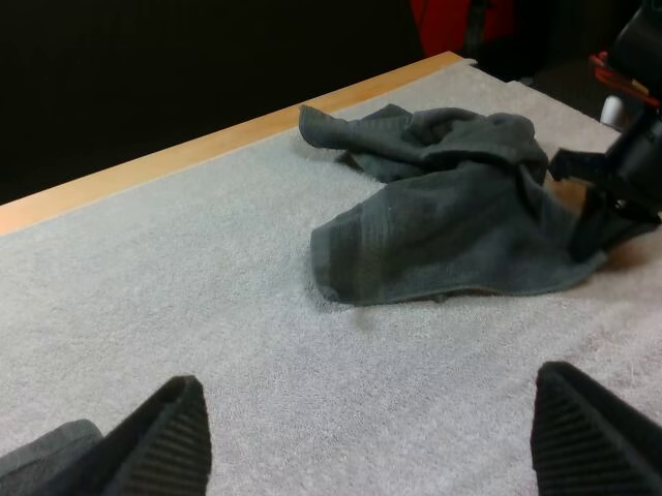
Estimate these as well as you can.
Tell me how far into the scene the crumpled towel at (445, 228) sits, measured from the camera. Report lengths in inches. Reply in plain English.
The distance between the lens and the crumpled towel at (445, 228) is 22.2 in.
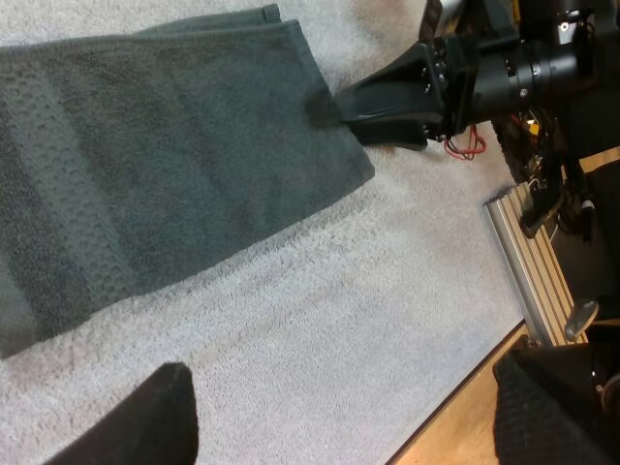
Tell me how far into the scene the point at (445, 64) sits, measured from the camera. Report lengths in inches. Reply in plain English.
The distance between the lens and the point at (445, 64) is 14.9 in.
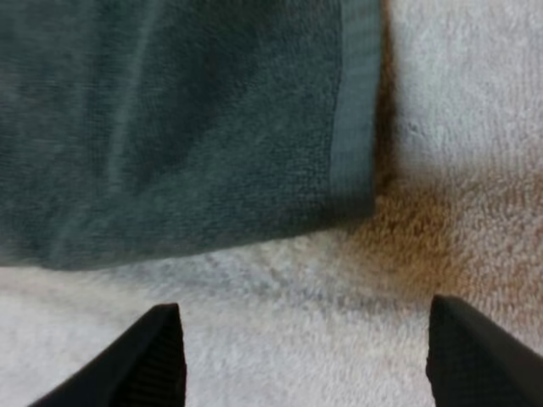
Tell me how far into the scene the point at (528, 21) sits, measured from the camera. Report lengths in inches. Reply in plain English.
The distance between the lens and the point at (528, 21) is 6.7 in.
